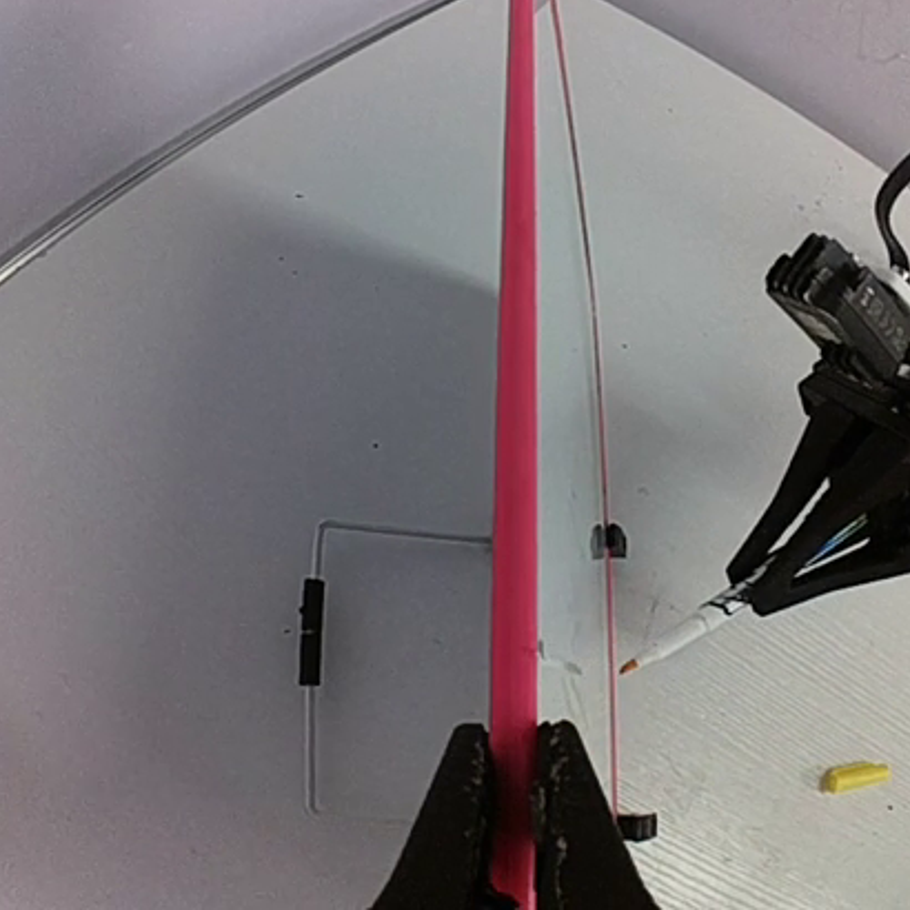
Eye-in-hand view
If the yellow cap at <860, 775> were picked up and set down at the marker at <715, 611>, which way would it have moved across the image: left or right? left
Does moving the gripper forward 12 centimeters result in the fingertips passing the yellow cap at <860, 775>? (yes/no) No.
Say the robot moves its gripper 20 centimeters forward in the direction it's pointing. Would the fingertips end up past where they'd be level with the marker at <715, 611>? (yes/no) Yes.
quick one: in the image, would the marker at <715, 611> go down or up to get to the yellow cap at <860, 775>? down
